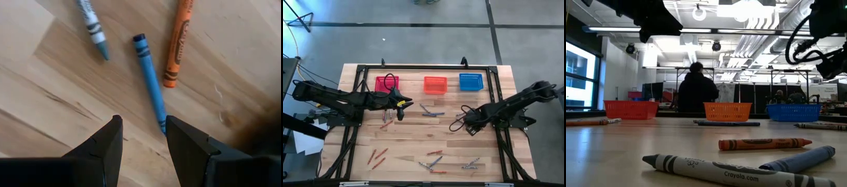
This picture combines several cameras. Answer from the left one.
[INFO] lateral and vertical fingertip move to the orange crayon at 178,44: 2 centimetres right; 5 centimetres up.
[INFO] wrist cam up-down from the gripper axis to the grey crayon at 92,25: 6 centimetres up.
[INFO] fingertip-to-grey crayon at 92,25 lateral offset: 3 centimetres left.
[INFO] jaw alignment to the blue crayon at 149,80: 0 centimetres right; 2 centimetres up.
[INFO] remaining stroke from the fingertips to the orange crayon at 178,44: 2 centimetres.
